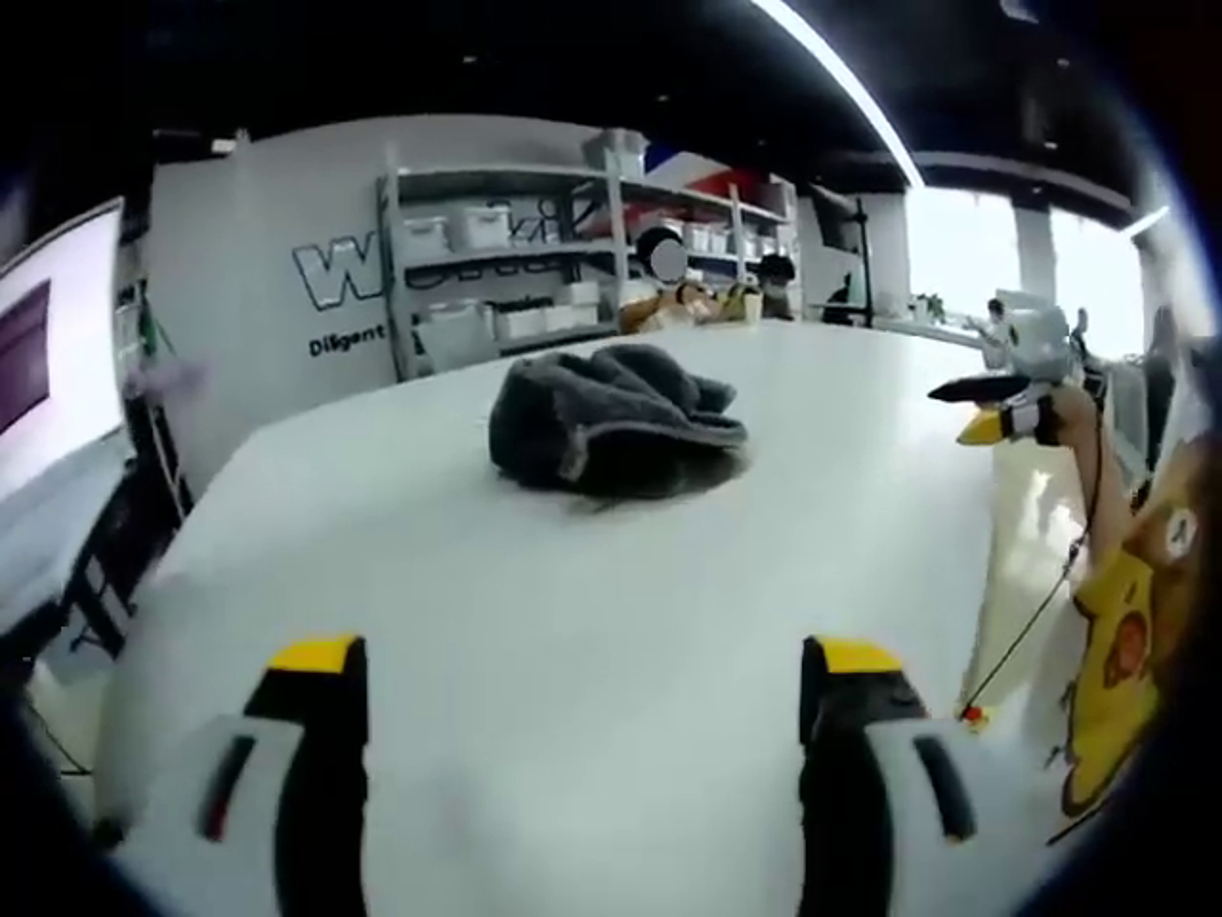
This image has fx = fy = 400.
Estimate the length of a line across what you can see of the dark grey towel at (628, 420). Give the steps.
Actual span ≈ 22.9 cm
Endpoints: (491, 420), (736, 420)
Span in the image = 736 - 491 = 245 px
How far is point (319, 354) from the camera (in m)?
2.038
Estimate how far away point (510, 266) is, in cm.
270.5
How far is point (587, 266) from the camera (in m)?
3.053
